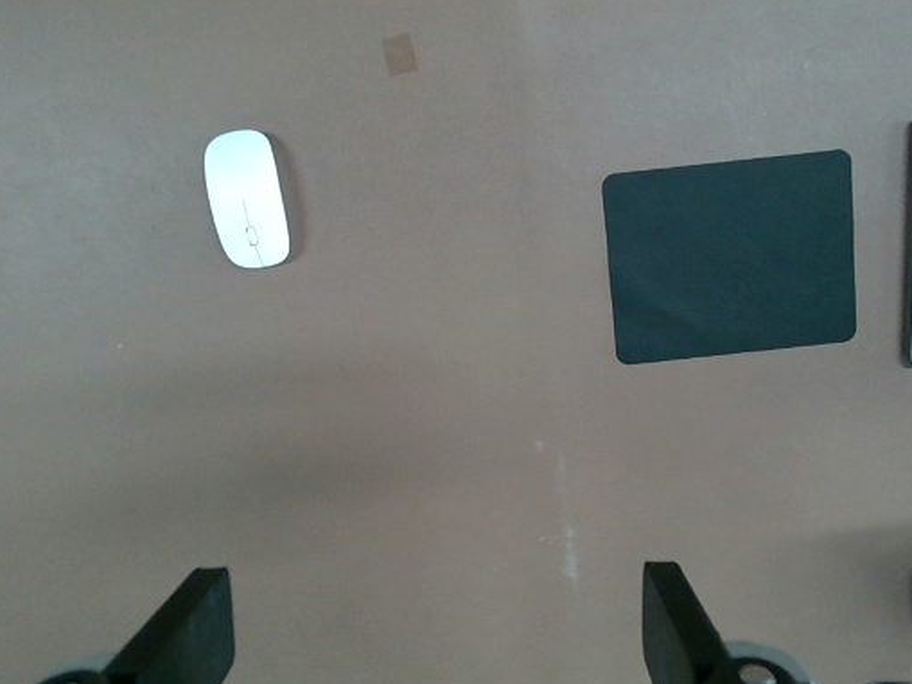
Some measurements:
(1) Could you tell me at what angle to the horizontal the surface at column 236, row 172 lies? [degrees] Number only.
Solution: 2
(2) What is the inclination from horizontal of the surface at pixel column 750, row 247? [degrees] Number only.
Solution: 0
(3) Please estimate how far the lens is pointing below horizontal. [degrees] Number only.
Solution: 78
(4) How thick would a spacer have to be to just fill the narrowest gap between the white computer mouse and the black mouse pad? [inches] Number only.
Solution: 10.3
